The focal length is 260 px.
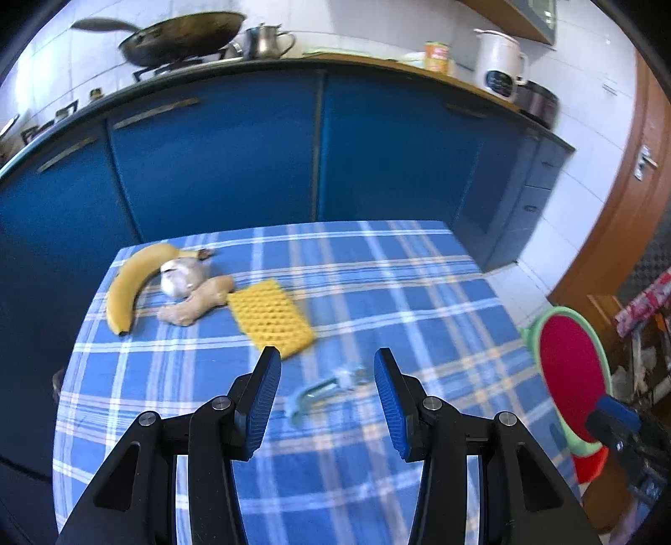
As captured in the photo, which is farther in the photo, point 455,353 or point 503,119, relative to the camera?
point 503,119

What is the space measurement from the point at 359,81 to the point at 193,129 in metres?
0.303

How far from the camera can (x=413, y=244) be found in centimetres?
35.6

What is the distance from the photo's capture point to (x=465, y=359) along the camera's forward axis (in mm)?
230

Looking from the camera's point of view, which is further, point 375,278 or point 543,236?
point 543,236

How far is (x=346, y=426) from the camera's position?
18.5 centimetres

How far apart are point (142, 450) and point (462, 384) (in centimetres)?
24.8

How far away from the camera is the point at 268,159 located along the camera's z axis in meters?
0.421

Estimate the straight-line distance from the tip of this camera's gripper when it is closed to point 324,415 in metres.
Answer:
0.092

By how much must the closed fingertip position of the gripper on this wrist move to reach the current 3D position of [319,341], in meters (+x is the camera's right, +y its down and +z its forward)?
(-0.009, 0.017, 0.109)

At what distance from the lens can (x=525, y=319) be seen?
96.3cm

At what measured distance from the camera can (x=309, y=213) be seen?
1.777 feet

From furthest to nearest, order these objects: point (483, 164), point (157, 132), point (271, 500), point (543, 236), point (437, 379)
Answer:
point (543, 236) > point (483, 164) > point (157, 132) > point (437, 379) > point (271, 500)

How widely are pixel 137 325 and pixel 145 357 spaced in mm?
47

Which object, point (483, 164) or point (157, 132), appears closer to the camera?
point (157, 132)

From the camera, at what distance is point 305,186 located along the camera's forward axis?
1.614ft

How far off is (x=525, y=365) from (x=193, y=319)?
1.206 feet

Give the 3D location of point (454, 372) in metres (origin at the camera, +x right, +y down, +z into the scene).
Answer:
(0.120, 0.083, 0.220)

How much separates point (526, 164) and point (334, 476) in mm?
1067

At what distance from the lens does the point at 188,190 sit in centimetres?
39.7

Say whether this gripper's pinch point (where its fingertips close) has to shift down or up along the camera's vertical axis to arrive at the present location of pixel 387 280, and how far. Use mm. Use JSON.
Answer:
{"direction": "up", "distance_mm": 42}

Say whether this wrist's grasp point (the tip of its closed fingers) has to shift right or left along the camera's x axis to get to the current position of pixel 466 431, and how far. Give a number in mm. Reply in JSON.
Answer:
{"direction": "right", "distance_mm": 44}

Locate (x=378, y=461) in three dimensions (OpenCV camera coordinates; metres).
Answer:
(0.038, 0.136, 0.165)

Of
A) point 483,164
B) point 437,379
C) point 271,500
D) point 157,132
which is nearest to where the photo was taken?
point 271,500

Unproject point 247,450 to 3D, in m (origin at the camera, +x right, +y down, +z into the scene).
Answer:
(-0.025, 0.049, 0.064)

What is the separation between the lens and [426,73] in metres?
0.360

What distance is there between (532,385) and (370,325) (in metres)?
0.203
